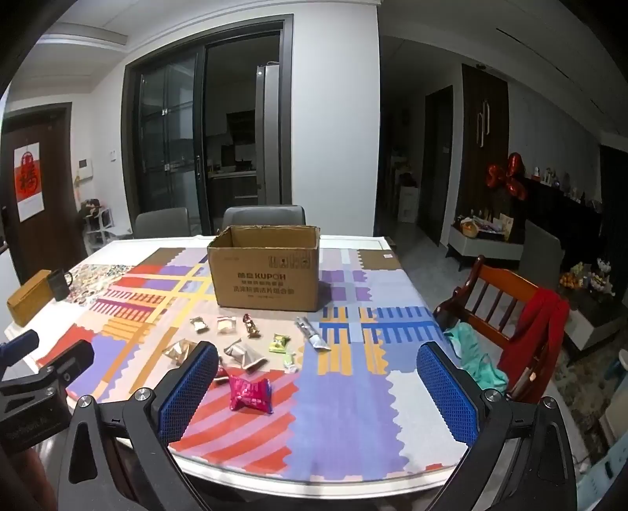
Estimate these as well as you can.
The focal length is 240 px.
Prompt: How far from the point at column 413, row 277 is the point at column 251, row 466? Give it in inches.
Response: 84.6 in

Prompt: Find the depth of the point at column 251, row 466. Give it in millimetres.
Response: 225 mm

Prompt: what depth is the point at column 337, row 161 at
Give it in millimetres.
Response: 1504 mm

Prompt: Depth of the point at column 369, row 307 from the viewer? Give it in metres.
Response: 0.544 m

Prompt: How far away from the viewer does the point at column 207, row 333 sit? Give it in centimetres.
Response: 45.4 cm

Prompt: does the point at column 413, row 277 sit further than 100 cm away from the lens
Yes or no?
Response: yes

